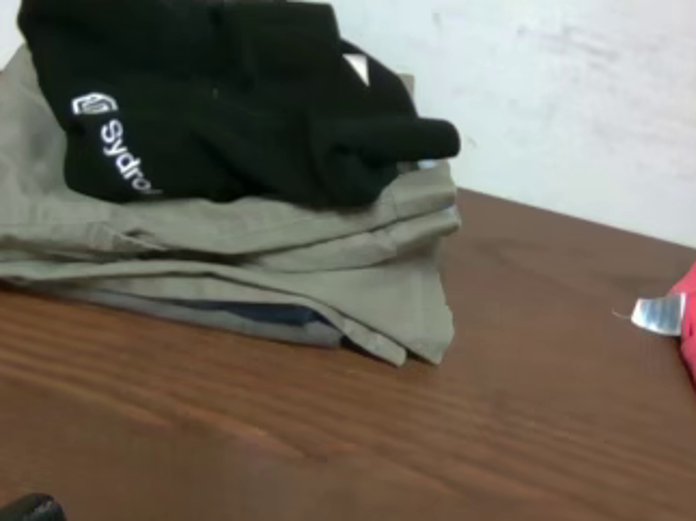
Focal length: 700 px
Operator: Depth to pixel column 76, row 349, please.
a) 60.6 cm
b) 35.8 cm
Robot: b) 35.8 cm
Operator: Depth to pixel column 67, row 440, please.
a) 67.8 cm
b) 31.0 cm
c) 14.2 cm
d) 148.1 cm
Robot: b) 31.0 cm
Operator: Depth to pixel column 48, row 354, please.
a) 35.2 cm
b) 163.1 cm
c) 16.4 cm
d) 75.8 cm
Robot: a) 35.2 cm
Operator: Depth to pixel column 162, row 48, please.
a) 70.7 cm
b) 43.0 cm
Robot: b) 43.0 cm
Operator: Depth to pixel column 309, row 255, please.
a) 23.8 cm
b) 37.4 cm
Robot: b) 37.4 cm
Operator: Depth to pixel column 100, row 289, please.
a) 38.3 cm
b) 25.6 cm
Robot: a) 38.3 cm
